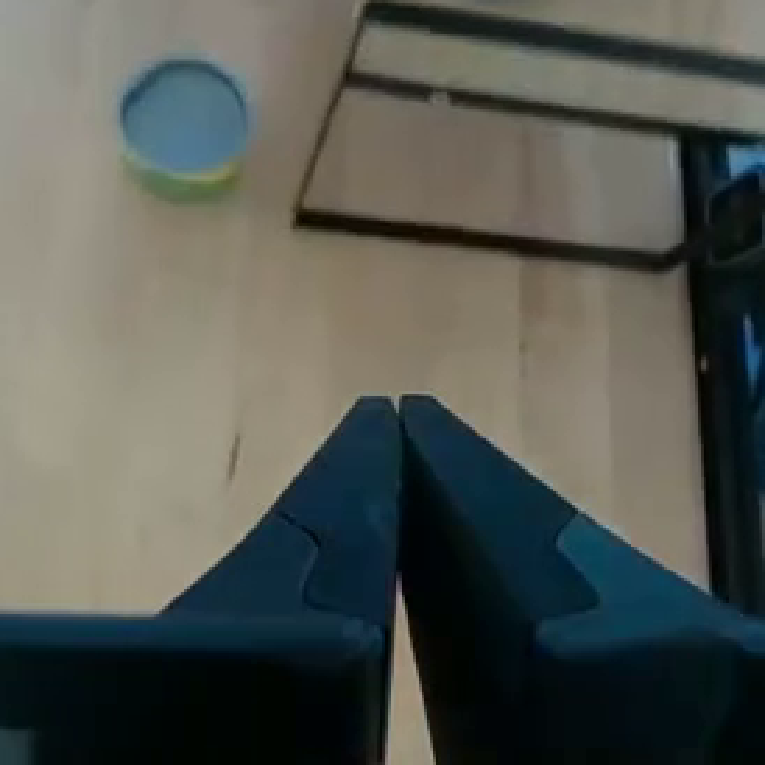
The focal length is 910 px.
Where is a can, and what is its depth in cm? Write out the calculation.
Pixel: (180, 113)
Edges: (185, 57), (185, 199)
Apparent size = 199 - 57 = 142 px
Real size ≈ 7.2 cm
Distance from the camera = focal length · real size / apparent size = 910 · 7.2 / 142 = 46.1 cm
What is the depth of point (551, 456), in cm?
44.4
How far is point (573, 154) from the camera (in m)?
0.503
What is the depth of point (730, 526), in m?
0.443
